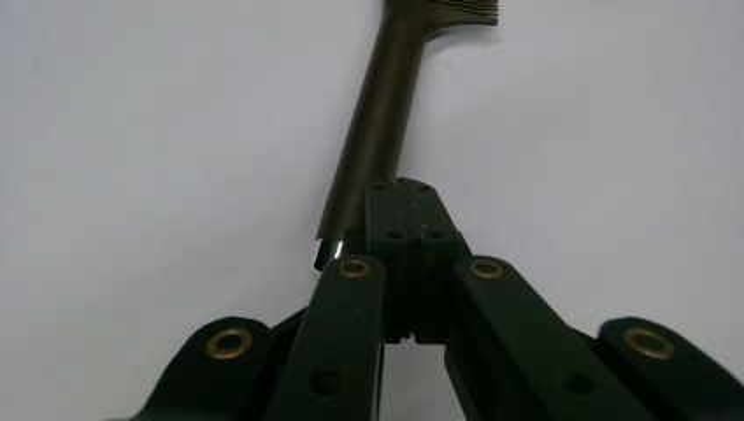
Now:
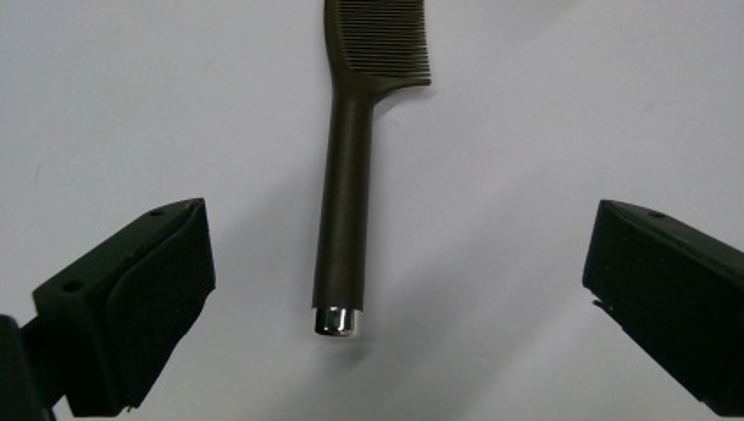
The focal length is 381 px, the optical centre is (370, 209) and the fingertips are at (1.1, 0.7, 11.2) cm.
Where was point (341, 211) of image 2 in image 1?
[370, 138]
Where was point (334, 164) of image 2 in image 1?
[371, 86]
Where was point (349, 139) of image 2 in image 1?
[394, 63]
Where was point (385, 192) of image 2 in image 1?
[424, 134]
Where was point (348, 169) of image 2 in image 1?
[387, 94]
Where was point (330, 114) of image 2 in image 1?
[377, 36]
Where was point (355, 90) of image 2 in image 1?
[411, 9]
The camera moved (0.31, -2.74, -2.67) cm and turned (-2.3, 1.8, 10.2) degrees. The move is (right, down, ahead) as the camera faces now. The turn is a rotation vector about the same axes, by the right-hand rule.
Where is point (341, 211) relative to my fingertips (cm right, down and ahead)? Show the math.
In image 1: (370, 138)
Lens distortion: small
With the camera's turn undone = (370, 138) rotated by (2.3, -1.8, -10.2) degrees = (344, 124)
Shift in y = 124 − 211 = -87 px
Pixels from centre = 124 − 209 = -85 px
Depth = (focal length × move down − pixels from centre × move ahead) / shift = (381 × (-2.74) − (-85) × (-2.67)) / (-87) = (-1043.94 − 226.95) / (-87) = -1270.89 / (-87) = 14.6 cm
Right of the camera = (x − centre x) × depth / focal length = (341 − 370) × 14.6 / 381 = -1.1 cm
Down from the camera = (y − centre y) × depth / focal length = (211 − 209) × 14.6 / 381 = 0.1 cm
From the fingertips = (right, down, depth) − fingertips = (-1.1, 0.1, 14.6) − (1.1, 0.7, 11.2) = (-2.2, -0.6, 3.4) cm
Between the fingers? no
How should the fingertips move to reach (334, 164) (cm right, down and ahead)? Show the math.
In image 1: (371, 86)
Lens distortion: small
With the camera's turn undone = (371, 86) rotated by (2.3, -1.8, -10.2) degrees = (336, 72)
Shift in y = 72 − 164 = -92 px
Pixels from centre = 72 − 209 = -137 px
Depth = (focal length × move down − pixels from centre × move ahead) / shift = (381 × (-2.74) − (-137) × (-2.67)) / (-92) = (-1043.94 − 365.79) / (-92) = -1409.73 / (-92) = 15.3 cm
Right of the camera = (x − centre x) × depth / focal length = (334 − 370) × 15.3 / 381 = -1.4 cm
Down from the camera = (y − centre y) × depth / focal length = (164 − 209) × 15.3 / 381 = -1.8 cm
From the fingertips = (right, down, depth) − fingertips = (-1.4, -1.8, 15.3) − (1.1, 0.7, 11.2) = (-2.5, -2.5, 4.1) cm
Between the fingers? no
